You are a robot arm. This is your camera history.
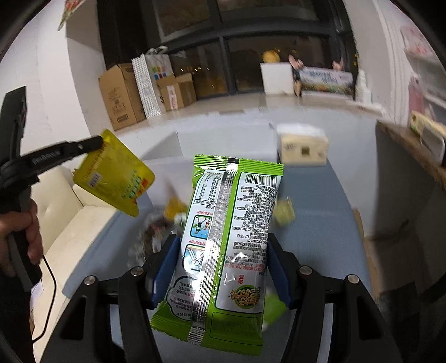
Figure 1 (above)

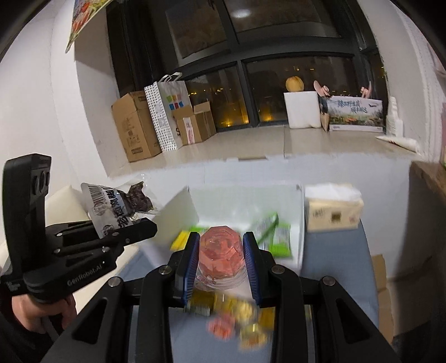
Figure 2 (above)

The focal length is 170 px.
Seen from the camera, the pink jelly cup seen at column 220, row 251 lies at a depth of 11 cm.
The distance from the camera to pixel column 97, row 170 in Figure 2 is 84 cm.
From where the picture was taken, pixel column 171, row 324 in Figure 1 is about 8 cm away.
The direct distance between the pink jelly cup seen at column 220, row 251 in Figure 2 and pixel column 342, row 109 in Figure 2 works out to 78 cm.
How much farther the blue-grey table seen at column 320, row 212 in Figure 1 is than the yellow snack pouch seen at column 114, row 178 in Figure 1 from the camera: 7 cm.
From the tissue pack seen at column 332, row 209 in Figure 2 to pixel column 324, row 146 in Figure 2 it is 25 cm.
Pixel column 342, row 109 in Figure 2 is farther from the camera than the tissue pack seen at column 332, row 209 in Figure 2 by 22 cm.
